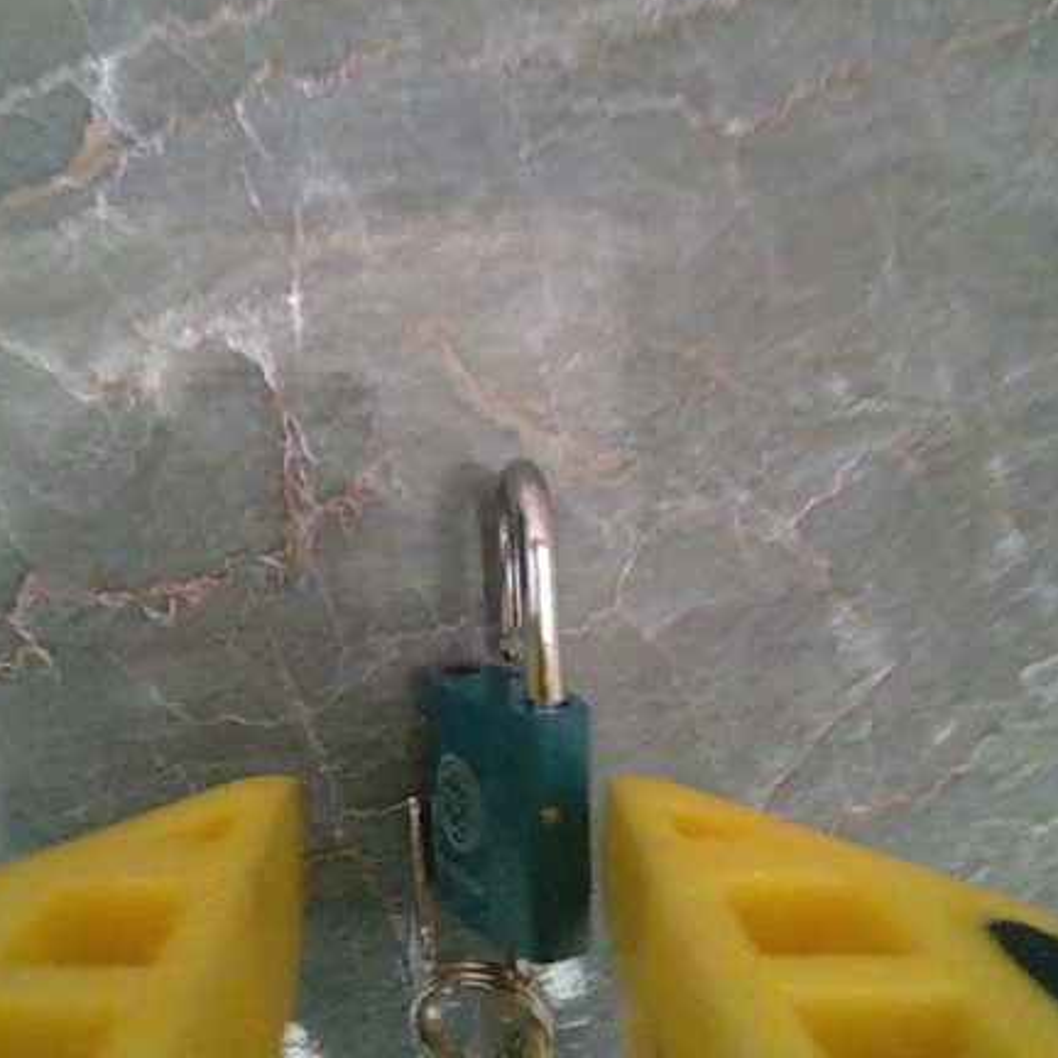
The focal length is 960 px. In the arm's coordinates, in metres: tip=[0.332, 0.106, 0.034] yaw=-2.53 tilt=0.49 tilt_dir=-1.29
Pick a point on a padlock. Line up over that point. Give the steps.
Padlock: pixel (508, 851)
Where the gripper would land: (442, 797)
Offset right in the image ≈ 0.006 m
Offset up in the image ≈ -0.004 m
Image right, in the arm's axes = (cos(yaw), sin(yaw)) = (cos(-2.53), sin(-2.53)) = (-0.819, -0.574)
Image up, in the arm's axes = (-sin(yaw), cos(yaw)) = (0.574, -0.819)
Move = offset right * image right + offset up * image up = 0.006 * (-0.819, -0.574) + (-0.004) * (0.574, -0.819) = (-0.007, 0.000) m
New position = tip + move = (0.332, 0.106) + (-0.007, 0.000) = (0.325, 0.106) m
Length of the move = sqrt((-0.007)^2 + 0.000^2) = 0.007 m
Lined up already (within 0.02 m)? 0.007 < 0.02, so yes
